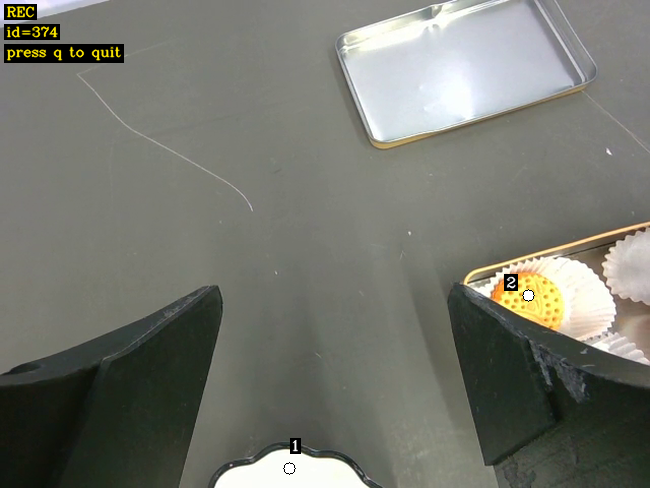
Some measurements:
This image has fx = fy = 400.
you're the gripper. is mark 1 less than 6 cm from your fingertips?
no
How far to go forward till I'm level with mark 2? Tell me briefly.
5.8 cm from the fingertips.
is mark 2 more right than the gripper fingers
yes
